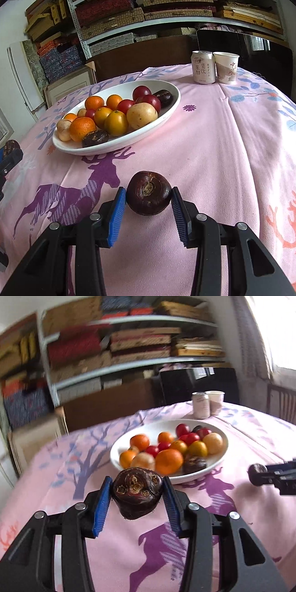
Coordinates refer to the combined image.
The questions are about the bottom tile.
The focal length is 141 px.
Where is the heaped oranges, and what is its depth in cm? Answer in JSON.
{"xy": [169, 461], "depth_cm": 21.5}
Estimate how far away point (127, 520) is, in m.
0.179
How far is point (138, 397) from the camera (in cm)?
115.1
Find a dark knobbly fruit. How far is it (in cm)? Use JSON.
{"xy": [137, 492], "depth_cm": 10.4}
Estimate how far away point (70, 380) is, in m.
0.988
